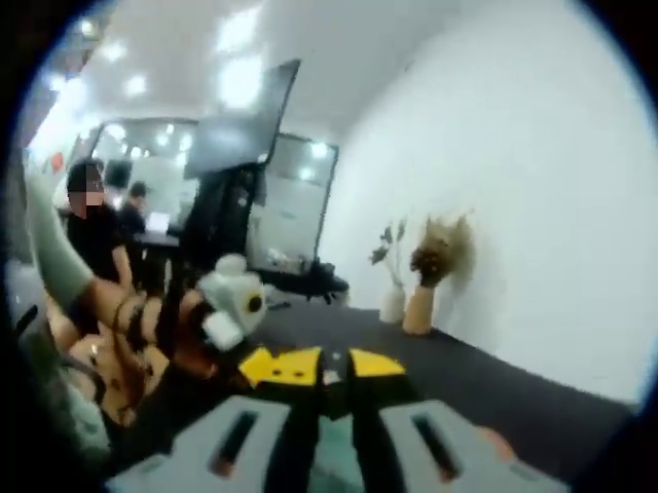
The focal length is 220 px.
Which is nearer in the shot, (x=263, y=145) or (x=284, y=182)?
(x=263, y=145)

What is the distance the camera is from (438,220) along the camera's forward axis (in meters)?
0.695

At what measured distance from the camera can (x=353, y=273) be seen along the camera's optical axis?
1474mm

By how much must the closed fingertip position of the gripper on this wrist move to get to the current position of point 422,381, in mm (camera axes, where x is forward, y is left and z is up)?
(172, -136, -178)

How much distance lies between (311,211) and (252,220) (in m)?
0.741

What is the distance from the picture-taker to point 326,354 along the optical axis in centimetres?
37.5

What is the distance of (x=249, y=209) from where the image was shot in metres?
1.184

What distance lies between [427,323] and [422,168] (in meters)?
0.689

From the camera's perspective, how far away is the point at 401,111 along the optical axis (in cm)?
116.7

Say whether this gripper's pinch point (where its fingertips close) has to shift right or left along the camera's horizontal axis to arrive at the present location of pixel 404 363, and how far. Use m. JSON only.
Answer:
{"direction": "right", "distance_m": 0.124}

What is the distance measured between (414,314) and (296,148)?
2638 millimetres

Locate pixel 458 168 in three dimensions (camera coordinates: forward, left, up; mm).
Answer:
(668, -445, 289)

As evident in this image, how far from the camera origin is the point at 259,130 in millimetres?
547

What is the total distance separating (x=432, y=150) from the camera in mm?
834

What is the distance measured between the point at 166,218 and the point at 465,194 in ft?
8.039

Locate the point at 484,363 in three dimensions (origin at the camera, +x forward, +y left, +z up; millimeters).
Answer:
(360, -343, -270)

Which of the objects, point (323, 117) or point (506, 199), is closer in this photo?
point (506, 199)

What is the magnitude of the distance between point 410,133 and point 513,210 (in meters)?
0.808

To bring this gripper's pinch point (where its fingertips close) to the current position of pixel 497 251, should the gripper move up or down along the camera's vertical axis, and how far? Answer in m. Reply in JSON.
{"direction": "up", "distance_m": 0.044}

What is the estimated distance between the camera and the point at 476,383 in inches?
10.80

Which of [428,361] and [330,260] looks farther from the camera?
[330,260]

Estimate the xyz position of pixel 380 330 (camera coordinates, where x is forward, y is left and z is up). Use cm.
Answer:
(57.6, -12.5, -23.8)

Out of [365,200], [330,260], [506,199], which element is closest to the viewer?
[506,199]

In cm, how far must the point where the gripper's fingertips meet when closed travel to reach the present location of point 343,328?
45.0

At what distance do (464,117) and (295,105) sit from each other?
6.439 feet

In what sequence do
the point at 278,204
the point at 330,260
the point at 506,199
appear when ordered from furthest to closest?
1. the point at 278,204
2. the point at 330,260
3. the point at 506,199

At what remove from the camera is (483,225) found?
535 mm
